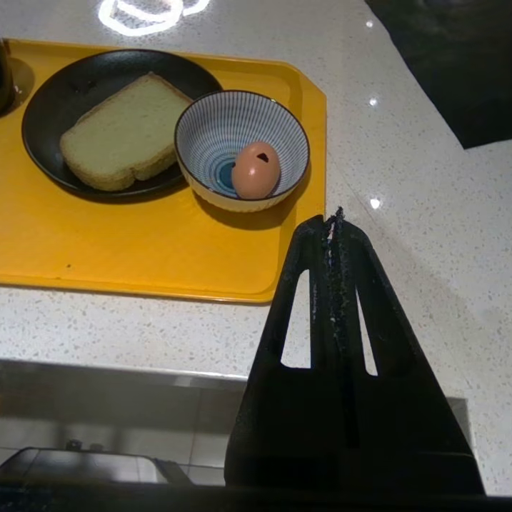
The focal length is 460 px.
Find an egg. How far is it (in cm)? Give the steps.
Position in the image: (256, 169)
Edges: (256, 142), (256, 199)
Apparent size = 199 - 142 = 57 px
Actual size ≈ 4.6 cm
Distance from the camera = focal length * actual size / apparent size = 460 * 4.6 / 57 = 37.1 cm
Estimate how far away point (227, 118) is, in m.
0.395
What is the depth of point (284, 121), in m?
0.394
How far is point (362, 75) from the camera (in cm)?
51.6
